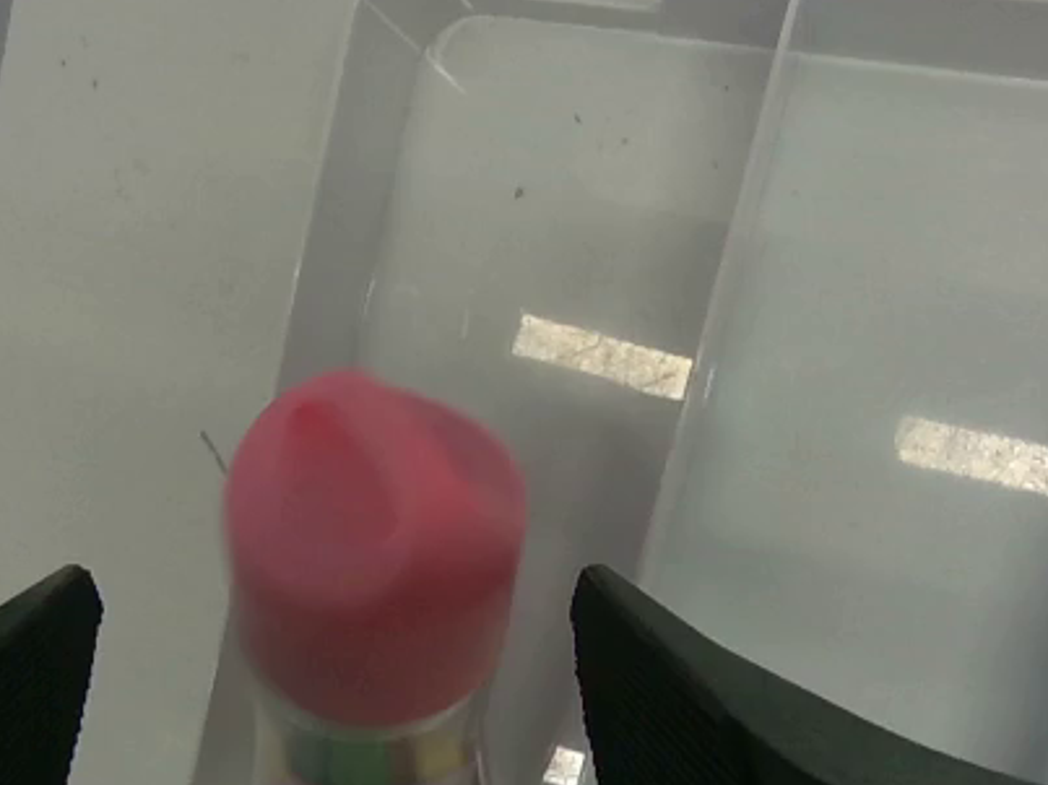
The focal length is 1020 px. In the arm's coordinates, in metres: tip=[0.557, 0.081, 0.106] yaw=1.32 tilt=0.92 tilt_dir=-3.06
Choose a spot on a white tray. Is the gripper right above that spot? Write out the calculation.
White tray: at (869, 224)
Going straight down, the gripper lands at: (491, 580)
Offset right in the picture: about 0.077 m
Offset up in the picture: about 0.073 m
Picture right, in the arm's axes = (cos(yaw), sin(yaw)) = (cos(1.32), sin(1.32)) = (0.248, 0.969)
Picture up, in the arm's axes = (-sin(yaw), cos(yaw)) = (-0.969, 0.248)
Move = offset right * picture right + offset up * picture up = 0.077 * (0.248, 0.969) + 0.073 * (-0.969, 0.248) = (-0.052, 0.093) m
Target = tip + move = (0.557, 0.081) + (-0.052, 0.093) = (0.505, 0.174) m
Distance to move = sqrt((-0.052)^2 + 0.093^2) = 0.107 m
Lined up (within 0.02 m)? 0.107 >= 0.02, so no
